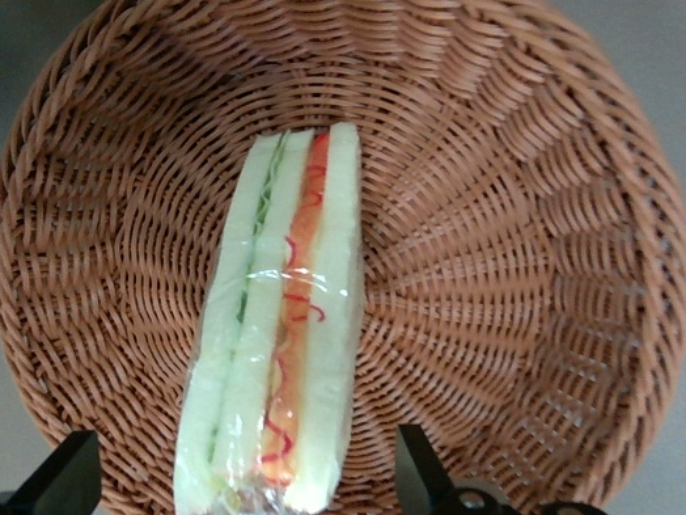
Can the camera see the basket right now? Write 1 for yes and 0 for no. 1
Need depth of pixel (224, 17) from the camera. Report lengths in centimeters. 20.4
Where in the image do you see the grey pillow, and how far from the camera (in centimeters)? no grey pillow visible
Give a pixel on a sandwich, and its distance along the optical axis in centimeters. (272, 345), 16.4 cm
